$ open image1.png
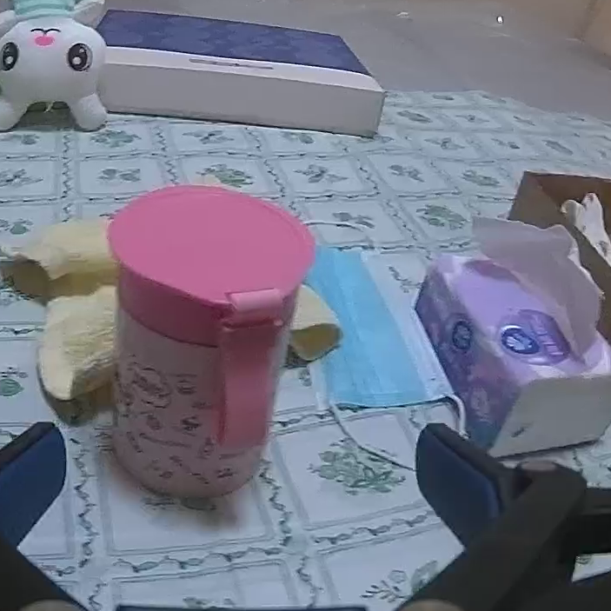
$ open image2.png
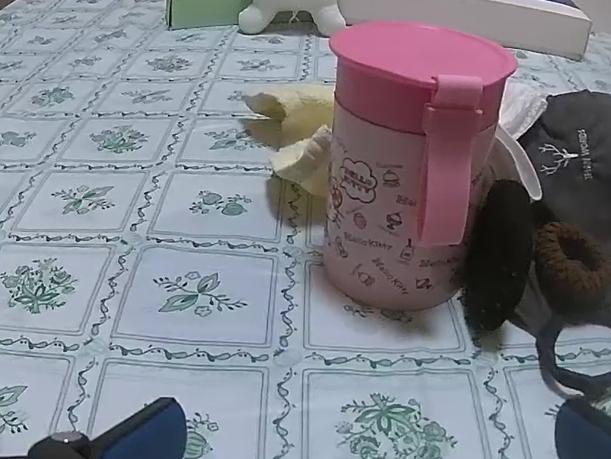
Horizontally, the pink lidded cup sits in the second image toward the right.
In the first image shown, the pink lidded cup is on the left.
